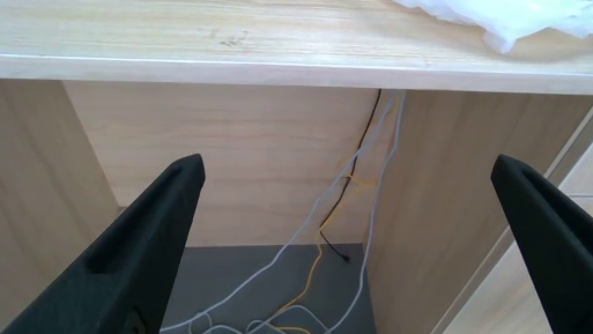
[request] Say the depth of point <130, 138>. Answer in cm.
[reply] Around 95.9 cm.
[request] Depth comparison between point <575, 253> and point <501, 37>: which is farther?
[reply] Point <501, 37>.
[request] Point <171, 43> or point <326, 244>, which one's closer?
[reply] Point <171, 43>.
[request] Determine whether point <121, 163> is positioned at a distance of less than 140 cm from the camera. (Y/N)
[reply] Y.
